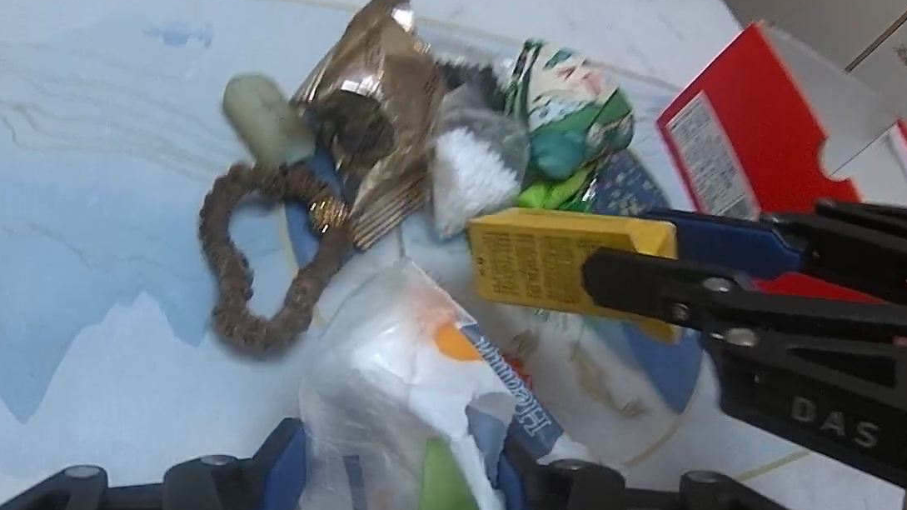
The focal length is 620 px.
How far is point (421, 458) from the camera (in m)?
0.12
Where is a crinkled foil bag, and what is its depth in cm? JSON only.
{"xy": [372, 96], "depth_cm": 22.9}
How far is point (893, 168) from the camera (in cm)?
43.5
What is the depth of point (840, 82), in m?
0.38
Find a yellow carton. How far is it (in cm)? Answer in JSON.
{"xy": [530, 257], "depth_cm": 21.1}
